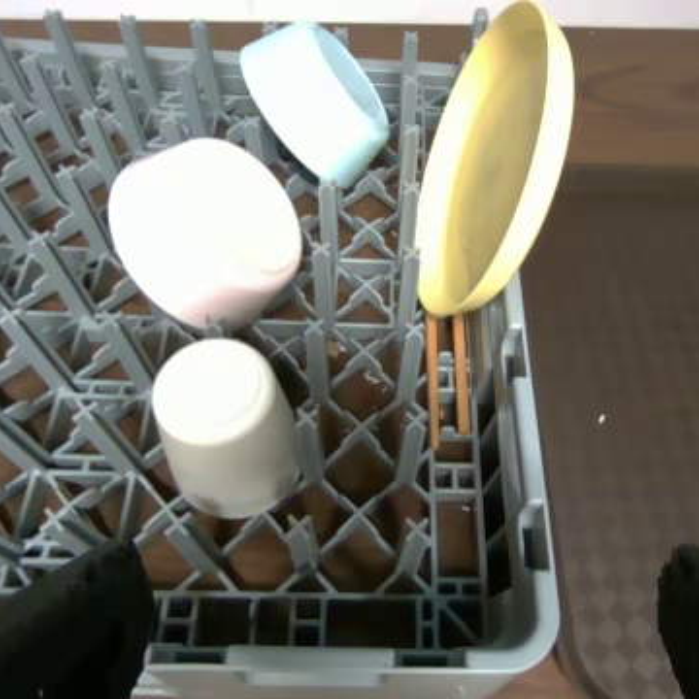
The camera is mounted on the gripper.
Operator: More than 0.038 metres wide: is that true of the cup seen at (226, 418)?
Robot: yes
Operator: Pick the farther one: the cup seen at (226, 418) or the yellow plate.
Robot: yellow plate
